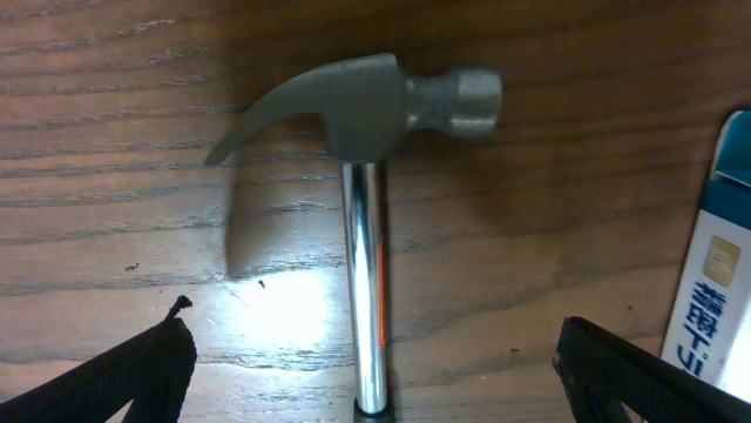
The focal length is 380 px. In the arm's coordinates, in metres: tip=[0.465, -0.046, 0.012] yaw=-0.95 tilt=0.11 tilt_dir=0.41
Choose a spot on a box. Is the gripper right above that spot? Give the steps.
Box: at (708, 340)
Where the gripper would land: (370, 312)
Error right in the picture ~ 0.091 m
Error up in the picture ~ -0.003 m
Picture right, in the arm's axes = (cos(yaw), sin(yaw)) = (cos(-0.95), sin(-0.95)) = (0.582, -0.813)
Picture up, in the arm's axes = (-sin(yaw), cos(yaw)) = (0.813, 0.582)
Move = error right * picture right + error up * picture up = 0.091 * (0.582, -0.813) + (-0.003) * (0.813, 0.582) = (0.051, -0.076) m
Goal = tip + move = (0.465, -0.046) + (0.051, -0.076) = (0.516, -0.122) m
Length of the move = sqrt(0.051**2 + (-0.076)**2) = 0.092 m
Lined up (within 0.02 m)? 0.092 >= 0.02, so no
